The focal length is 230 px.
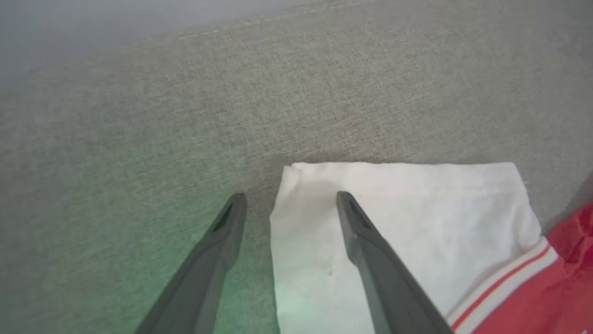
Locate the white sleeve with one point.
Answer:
(417, 218)

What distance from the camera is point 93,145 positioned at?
0.111 m

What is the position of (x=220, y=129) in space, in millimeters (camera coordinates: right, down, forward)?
(-40, -17, 123)

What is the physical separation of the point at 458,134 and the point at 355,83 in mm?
78

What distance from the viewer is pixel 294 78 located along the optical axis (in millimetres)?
134

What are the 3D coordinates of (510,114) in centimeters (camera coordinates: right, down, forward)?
(16.0, -3.4, 16.0)

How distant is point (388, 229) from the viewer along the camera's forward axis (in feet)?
0.430

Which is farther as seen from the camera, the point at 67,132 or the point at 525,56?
the point at 525,56

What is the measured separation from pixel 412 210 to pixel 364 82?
8.5cm

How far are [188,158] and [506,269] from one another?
20.2 cm

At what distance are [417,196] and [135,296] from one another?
0.527 ft

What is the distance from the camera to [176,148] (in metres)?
0.118

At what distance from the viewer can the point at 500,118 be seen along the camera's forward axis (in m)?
0.157

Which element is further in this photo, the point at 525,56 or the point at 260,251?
the point at 525,56

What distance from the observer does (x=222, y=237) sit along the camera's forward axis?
0.076m

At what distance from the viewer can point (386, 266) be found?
0.067 metres

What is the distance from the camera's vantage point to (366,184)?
13.3 cm

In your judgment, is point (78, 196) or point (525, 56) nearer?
point (78, 196)
